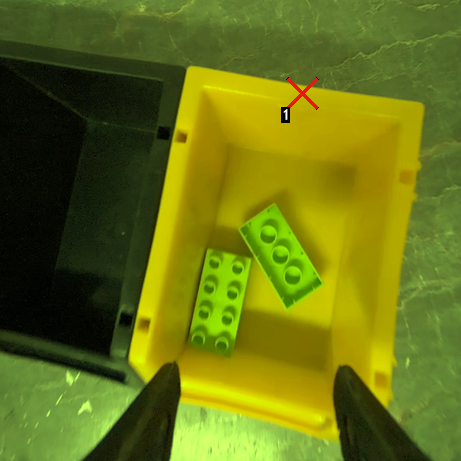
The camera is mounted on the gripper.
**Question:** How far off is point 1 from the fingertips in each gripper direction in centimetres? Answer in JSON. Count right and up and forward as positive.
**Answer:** {"right_cm": 2.3, "up_cm": 8.0, "forward_cm": 8.5}

